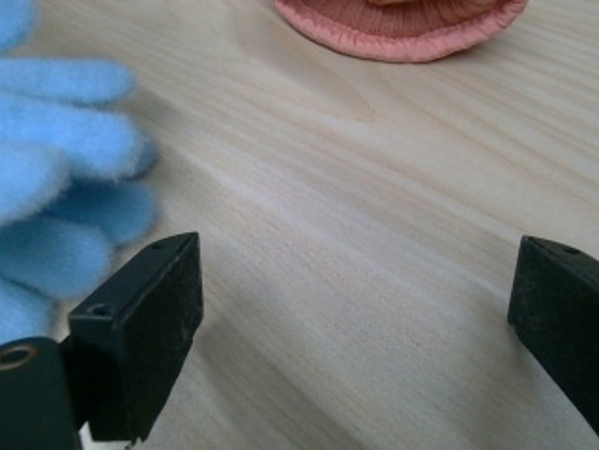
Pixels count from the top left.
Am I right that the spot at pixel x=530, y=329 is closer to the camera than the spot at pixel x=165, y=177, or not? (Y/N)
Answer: Y
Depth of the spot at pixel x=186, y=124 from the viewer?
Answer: approximately 14.3 centimetres
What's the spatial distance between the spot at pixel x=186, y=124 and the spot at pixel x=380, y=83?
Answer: approximately 7.2 centimetres
